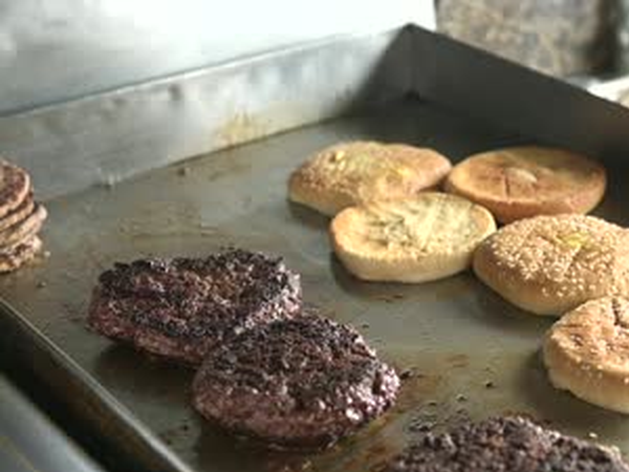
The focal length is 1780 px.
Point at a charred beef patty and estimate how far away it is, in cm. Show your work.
Position in the image: (191, 301)
Edge pixels: (89, 315), (298, 288)
Size in the image = √((298 - 89)² + (315 - 288)²) = 211 px
Physical size ≈ 10.9 cm
Depth = focal length × physical size / size in the image = 1780 × 10.9 / 211 = 92.0 cm
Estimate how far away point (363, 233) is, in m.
1.026
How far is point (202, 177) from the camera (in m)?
1.123
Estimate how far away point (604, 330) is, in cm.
91.2
